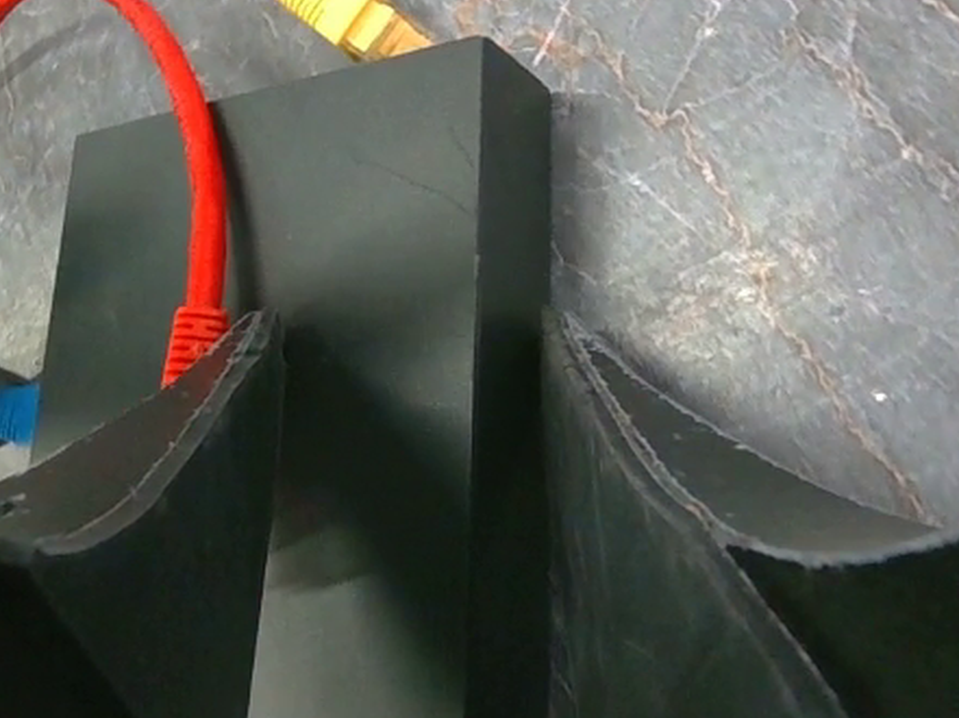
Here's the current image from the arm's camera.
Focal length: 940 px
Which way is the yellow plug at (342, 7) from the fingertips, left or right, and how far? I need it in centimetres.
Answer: Left by 1.3 cm.
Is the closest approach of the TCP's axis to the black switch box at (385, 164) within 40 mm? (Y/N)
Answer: Y.
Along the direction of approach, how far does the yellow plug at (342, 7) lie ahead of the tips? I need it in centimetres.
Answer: 6.6 cm.
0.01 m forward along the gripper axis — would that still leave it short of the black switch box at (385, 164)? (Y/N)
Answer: Y.
